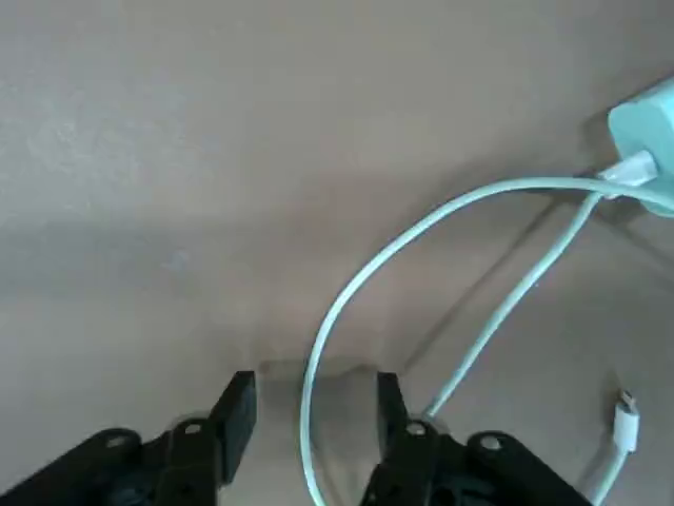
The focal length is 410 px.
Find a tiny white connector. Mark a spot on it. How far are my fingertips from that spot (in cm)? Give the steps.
Where the fingertips would meet: pixel (317, 391), depth ≈ 15.6 cm
Tiny white connector: pixel (637, 169), depth ≈ 13.6 cm
Forward = object depth - fingertip depth = 13.6 - 15.6 = -2.0 cm
Right of the fingertips ≈ 10.9 cm
Down from the fingertips ≈ -8.1 cm
Total distance = sqrt(forward^2 + right^2 + down^2) = sqrt((-2.0)^2 + 10.9^2 + (-8.1)^2) = 13.7 cm
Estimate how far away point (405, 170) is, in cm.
15.1
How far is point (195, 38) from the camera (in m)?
0.142
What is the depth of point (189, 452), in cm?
9.5
